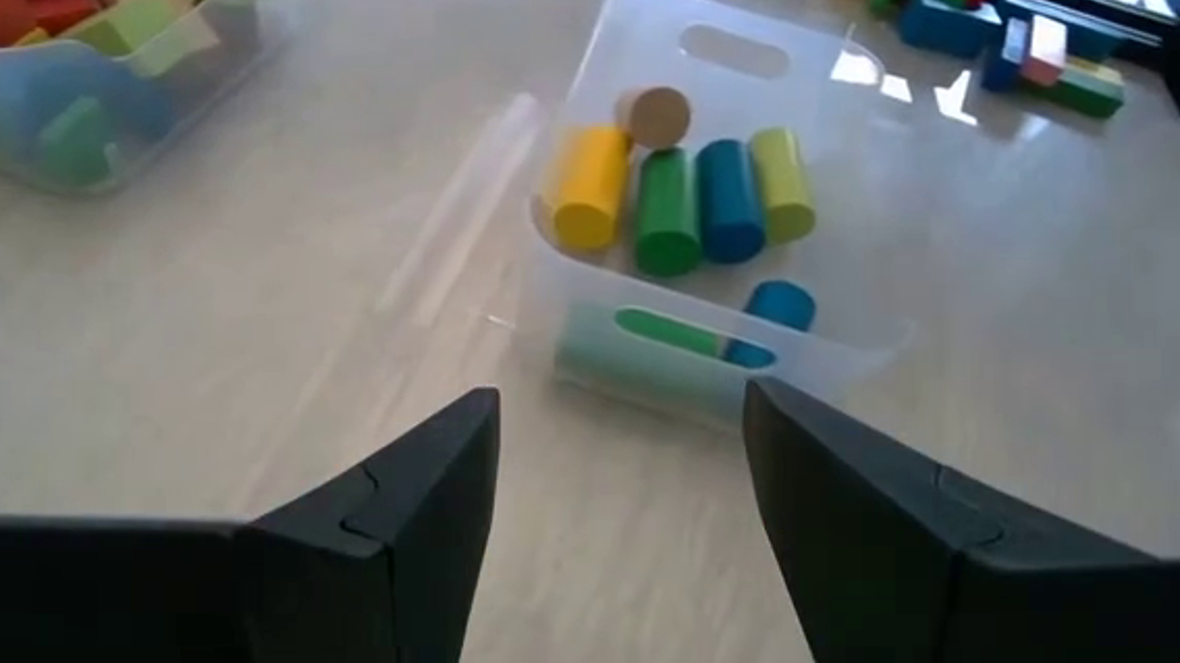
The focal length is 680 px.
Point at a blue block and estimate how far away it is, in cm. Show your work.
Position in the image: (952, 30)
Edges: (900, 19), (996, 34)
Apparent size = √((996 - 900)² + (34 - 19)²) = 97 px
Physical size ≈ 6.9 cm
Depth = focal length × physical size / apparent size = 680 × 6.9 / 97 = 48.4 cm
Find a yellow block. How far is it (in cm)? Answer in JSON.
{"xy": [782, 175], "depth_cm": 33.3}
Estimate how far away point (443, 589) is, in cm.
7.2
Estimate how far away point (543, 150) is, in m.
0.366
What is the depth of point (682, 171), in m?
0.323
